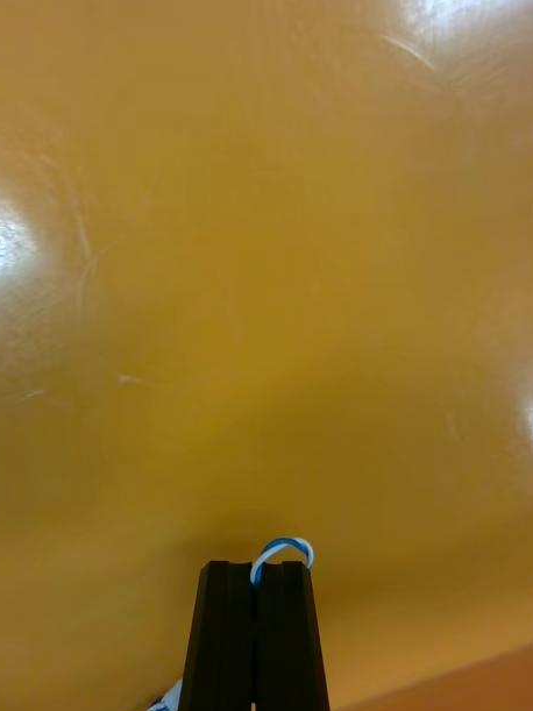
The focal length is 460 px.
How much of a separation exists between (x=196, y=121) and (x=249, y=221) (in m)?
0.020

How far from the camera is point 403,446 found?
10.8 centimetres

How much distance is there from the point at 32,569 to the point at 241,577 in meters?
0.058

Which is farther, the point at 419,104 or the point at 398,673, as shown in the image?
the point at 398,673

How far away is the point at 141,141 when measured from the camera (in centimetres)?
8.4

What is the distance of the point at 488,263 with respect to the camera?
0.095 m

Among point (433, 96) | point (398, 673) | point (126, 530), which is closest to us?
point (433, 96)

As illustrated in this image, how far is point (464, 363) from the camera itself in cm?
10.2

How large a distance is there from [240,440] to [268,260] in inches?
1.63

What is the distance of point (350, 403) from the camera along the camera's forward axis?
104 mm

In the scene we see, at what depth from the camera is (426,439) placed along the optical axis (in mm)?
108

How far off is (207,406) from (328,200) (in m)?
0.050

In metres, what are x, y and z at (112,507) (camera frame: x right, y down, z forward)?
(-0.037, 0.037, 0.110)

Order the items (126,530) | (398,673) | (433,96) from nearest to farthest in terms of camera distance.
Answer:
(433,96) < (126,530) < (398,673)

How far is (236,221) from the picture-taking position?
0.293 feet

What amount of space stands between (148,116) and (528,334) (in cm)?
9.0

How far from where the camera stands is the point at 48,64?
0.079 meters

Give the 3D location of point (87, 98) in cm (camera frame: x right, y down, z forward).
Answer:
(-3.2, -4.6, 8.1)

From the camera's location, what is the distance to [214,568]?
0.099 meters

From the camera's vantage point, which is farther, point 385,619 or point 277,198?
point 385,619

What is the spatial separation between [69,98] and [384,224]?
0.207ft

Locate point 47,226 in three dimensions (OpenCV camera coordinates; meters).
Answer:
(-0.043, -0.025, 0.088)
